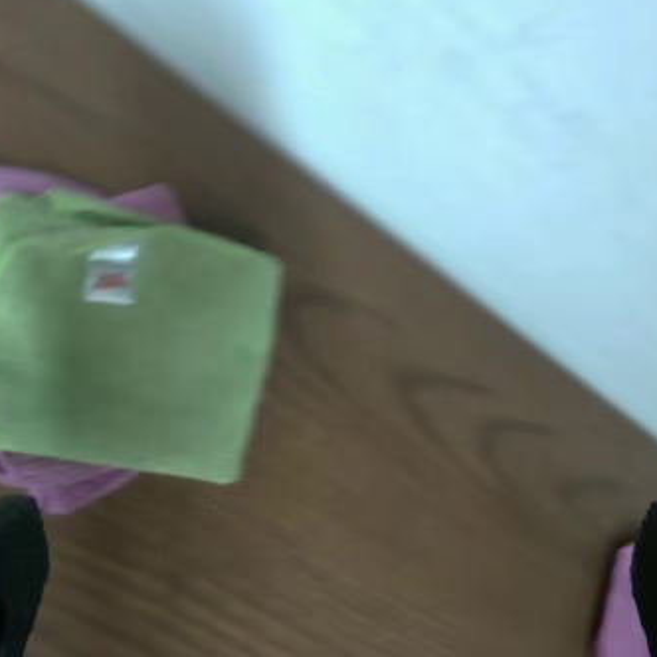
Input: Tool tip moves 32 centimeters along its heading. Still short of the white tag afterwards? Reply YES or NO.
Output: NO
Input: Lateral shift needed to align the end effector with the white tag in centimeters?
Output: It's 10.1 centimeters to the left.
